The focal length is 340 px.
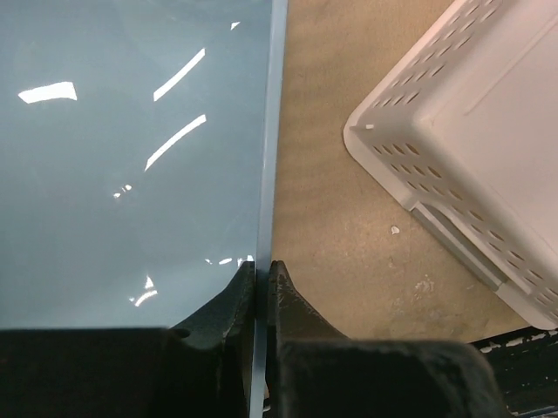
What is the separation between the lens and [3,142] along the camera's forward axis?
196mm

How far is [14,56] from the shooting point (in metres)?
0.19

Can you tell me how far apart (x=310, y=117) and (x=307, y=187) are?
4.3 cm

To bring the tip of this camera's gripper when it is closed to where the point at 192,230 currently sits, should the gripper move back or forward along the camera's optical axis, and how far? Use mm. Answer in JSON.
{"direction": "forward", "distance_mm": 61}

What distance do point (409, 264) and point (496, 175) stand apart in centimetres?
10.8

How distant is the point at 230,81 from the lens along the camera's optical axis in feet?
0.63

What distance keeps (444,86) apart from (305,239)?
0.412 ft

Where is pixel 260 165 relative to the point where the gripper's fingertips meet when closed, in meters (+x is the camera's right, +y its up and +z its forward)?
(-0.005, 0.053, 0.053)

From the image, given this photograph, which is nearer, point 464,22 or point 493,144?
point 493,144

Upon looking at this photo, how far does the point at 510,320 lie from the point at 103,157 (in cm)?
28.9

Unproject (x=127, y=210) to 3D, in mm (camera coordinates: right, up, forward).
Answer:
(-95, 1, 207)

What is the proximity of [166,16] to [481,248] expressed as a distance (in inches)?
8.24

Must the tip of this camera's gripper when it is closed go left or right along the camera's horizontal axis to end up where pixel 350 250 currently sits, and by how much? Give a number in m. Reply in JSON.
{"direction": "right", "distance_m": 0.053}

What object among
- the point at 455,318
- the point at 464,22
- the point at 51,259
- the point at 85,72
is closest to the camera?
the point at 464,22

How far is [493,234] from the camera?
5.88 inches

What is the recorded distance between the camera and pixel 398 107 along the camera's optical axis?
5.77 inches

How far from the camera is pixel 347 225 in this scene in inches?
8.62

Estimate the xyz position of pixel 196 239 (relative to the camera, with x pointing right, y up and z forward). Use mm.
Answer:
(-54, -17, 211)

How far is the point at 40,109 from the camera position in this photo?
19.2 cm

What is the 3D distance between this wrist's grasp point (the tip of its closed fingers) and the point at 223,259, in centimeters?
7.3

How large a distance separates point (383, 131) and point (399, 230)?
8.4 centimetres

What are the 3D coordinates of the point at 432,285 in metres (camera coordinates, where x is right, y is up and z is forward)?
(0.101, -0.050, 0.229)

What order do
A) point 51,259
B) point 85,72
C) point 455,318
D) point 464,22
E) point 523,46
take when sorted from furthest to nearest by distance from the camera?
point 455,318 > point 51,259 > point 85,72 > point 464,22 > point 523,46

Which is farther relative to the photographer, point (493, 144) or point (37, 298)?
point (37, 298)

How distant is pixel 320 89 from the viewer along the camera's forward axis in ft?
0.66

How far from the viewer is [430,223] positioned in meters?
0.21

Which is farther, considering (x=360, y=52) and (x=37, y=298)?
(x=37, y=298)
